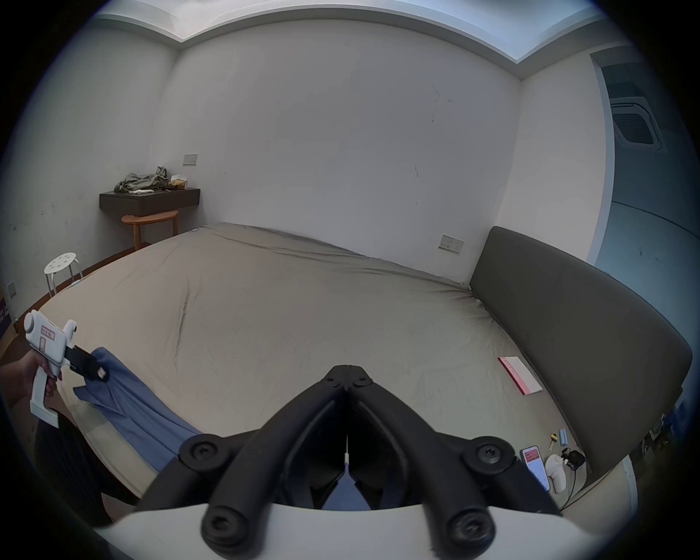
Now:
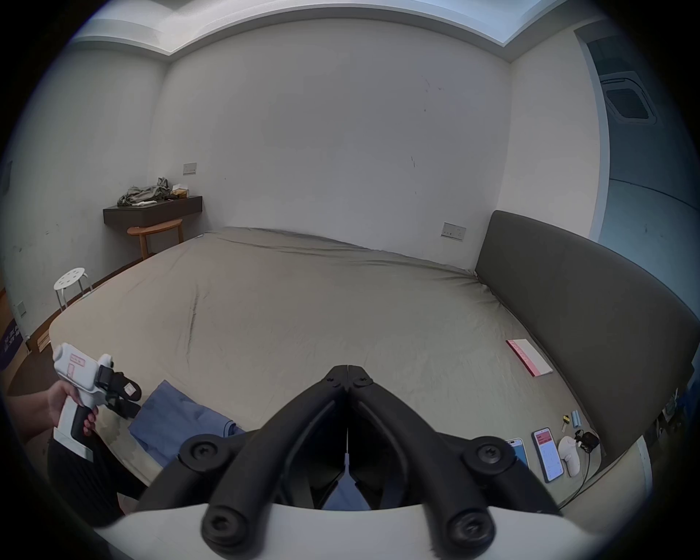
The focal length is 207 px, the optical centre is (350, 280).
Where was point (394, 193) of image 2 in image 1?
[394, 202]
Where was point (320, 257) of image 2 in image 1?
[316, 262]
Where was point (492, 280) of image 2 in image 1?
[486, 296]
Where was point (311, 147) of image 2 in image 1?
[315, 149]
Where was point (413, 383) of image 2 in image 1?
[407, 398]
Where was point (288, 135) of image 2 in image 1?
[292, 134]
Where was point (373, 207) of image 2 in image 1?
[372, 214]
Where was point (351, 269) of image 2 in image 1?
[347, 276]
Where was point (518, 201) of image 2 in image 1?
[518, 219]
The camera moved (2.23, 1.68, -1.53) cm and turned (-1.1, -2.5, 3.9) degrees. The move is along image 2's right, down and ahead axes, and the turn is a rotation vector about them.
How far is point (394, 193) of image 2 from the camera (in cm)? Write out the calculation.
Match in image 1: (394, 202)
Lens distortion: small
Without the rotation = (394, 202) rotated by (1.1, 2.5, -3.9) degrees = (398, 193)
Disparity in x = 398 - 394 = 4 px, too small to triangulate
Depth ≈ 126.9 cm
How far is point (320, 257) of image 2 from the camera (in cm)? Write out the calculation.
Match in image 1: (316, 262)
Lens distortion: small
Without the rotation = (316, 262) rotated by (1.1, 2.5, -3.9) degrees = (324, 260)
Disparity in x = 324 - 320 = 4 px, too small to triangulate
Depth ≈ 113.0 cm
